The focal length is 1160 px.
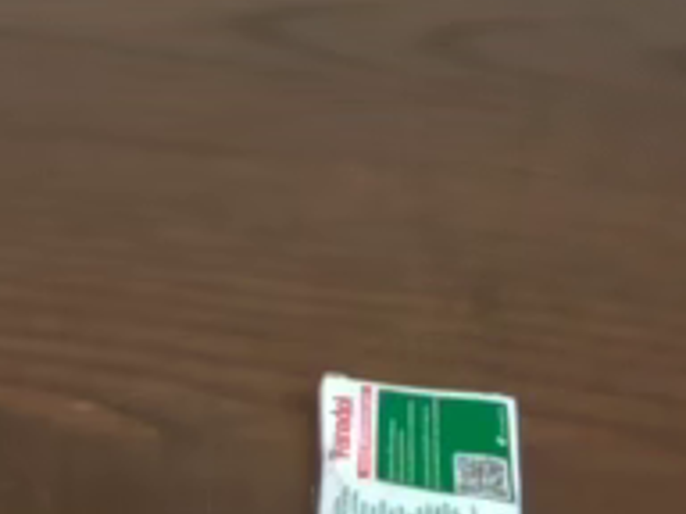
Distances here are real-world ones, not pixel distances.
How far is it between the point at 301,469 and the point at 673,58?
1.000ft

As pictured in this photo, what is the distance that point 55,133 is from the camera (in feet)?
1.464

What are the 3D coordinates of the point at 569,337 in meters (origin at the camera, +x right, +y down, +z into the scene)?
(0.073, 0.025, 0.377)

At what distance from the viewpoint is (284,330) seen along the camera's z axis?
0.370m

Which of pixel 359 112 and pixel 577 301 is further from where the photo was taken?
pixel 359 112

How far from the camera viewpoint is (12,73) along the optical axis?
48.0cm

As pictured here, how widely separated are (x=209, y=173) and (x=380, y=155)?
6.7 cm

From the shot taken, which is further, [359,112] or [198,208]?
[359,112]

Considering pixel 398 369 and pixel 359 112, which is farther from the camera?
pixel 359 112

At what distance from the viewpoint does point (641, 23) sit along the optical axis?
22.14 inches

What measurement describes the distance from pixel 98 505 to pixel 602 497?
0.135 metres

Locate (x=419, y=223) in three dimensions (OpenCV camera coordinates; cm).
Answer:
(2.8, -1.3, 42.0)

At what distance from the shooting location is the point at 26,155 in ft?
1.423

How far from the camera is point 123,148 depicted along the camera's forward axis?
44.3 cm

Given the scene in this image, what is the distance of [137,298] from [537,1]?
291 mm

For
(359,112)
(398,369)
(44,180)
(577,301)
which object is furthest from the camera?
(359,112)

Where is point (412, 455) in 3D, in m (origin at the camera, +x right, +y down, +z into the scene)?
(0.017, 0.048, 0.292)

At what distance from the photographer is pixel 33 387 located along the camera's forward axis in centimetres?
34.2

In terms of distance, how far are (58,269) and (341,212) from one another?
0.101m

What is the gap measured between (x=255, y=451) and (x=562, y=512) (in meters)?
0.085

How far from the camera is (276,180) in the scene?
1.421ft

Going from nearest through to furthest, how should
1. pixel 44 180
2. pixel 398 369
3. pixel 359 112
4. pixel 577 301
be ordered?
pixel 398 369, pixel 577 301, pixel 44 180, pixel 359 112

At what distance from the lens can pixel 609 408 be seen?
35.4cm
